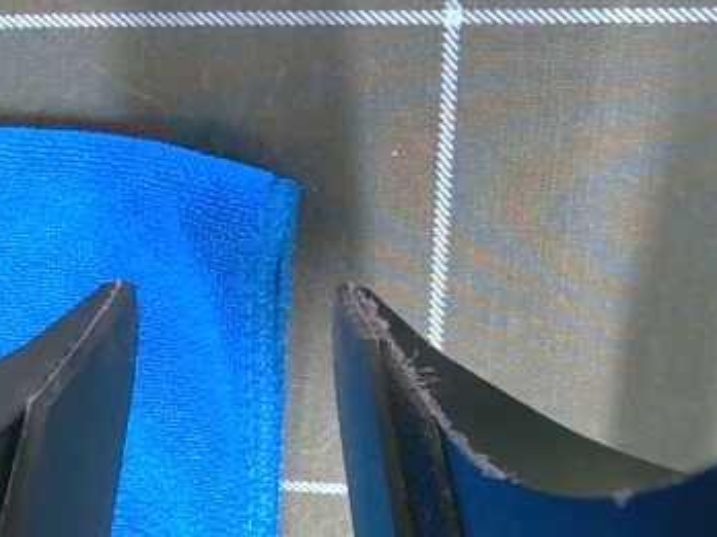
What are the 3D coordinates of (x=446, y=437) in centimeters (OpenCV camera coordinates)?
(0.8, 1.7, 8.4)

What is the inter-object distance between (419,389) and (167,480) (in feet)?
0.354

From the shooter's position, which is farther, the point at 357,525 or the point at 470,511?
the point at 357,525

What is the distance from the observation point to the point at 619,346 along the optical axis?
18.5 centimetres

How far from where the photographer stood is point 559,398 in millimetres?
189

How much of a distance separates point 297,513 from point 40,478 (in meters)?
0.123

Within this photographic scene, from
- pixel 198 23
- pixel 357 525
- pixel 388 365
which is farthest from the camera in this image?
pixel 198 23

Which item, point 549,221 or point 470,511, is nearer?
point 470,511

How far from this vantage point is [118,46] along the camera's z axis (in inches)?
6.34

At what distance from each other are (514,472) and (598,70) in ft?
0.374

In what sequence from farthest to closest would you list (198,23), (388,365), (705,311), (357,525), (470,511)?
(705,311) → (198,23) → (357,525) → (388,365) → (470,511)

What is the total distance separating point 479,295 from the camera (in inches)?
7.10

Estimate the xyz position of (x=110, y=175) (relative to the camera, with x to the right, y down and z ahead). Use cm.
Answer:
(-5.3, -2.0, 16.7)

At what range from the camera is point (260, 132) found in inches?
6.60

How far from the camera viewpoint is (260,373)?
0.177 meters

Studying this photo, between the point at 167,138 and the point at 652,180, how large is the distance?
10.1cm

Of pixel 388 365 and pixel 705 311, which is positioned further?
pixel 705 311

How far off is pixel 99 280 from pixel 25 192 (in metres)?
0.025

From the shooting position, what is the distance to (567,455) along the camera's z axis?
0.259ft

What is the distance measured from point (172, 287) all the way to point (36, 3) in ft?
0.219

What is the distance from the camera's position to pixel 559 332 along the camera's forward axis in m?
0.183

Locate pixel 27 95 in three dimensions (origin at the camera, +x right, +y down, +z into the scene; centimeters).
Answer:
(-7.1, -3.7, 16.4)

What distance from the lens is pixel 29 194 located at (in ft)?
0.549
